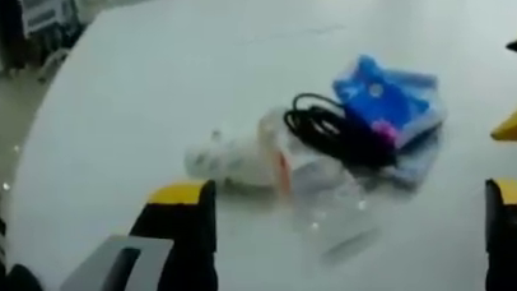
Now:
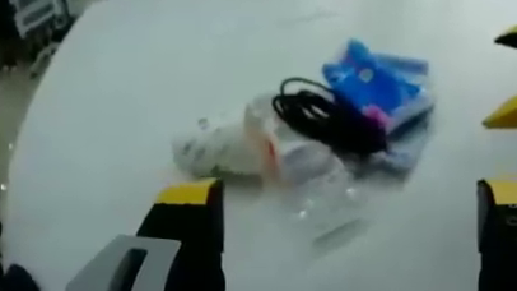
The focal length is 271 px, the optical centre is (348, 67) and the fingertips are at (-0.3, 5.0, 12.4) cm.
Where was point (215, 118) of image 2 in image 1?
[229, 130]
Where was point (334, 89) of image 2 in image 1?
[344, 105]
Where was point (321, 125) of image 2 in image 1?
[332, 140]
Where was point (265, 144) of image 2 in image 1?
[278, 158]
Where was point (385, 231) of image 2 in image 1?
[395, 243]
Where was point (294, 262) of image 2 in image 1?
[305, 271]
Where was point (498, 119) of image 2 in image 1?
[506, 131]
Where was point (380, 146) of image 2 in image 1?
[389, 160]
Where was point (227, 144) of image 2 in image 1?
[240, 157]
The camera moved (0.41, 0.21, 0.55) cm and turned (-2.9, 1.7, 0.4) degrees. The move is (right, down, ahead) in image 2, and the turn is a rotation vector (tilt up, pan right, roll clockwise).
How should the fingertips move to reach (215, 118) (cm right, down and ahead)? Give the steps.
Same point in image 1: (229, 130)
Lens distortion: too large to triangulate
Depth: about 23.0 cm
Right of the camera: about -12.4 cm
Down from the camera: about 4.7 cm
Offset = (right, down, depth) - fingertips = (-12.4, 4.7, 23.0) - (-0.3, 5.0, 12.4) = (-12.1, -0.3, 10.6) cm
If I closed now, would that point be between the fingertips? no
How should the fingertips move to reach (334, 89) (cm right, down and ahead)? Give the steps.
Same point in image 1: (344, 105)
Lens distortion: small
Corrected for the turn = (344, 105) rotated by (2.9, -1.7, -0.4) degrees = (336, 91)
Disparity in x = 336 - 334 = 2 px, too small to triangulate
Depth: about 34.4 cm
Right of the camera = (x - centre x) * depth / focal length = (334 - 348) * 34.4 / 271 = -1.8 cm
Down from the camera = (y - centre y) * depth / focal length = (89 - 67) * 34.4 / 271 = 2.8 cm
Offset = (right, down, depth) - fingertips = (-1.8, 2.8, 34.4) - (-0.3, 5.0, 12.4) = (-1.5, -2.2, 22.0) cm
If I closed now, would that point be between the fingertips? no
